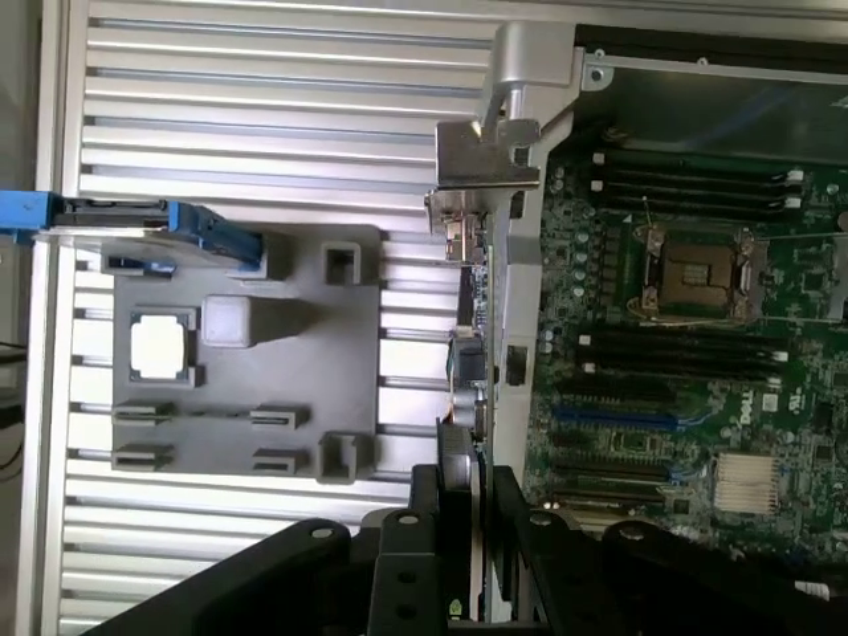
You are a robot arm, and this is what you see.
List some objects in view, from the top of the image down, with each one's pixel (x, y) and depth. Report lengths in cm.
- open computer chassis: [647, 229], 39.8 cm
- green motherboard: [690, 372], 39.8 cm

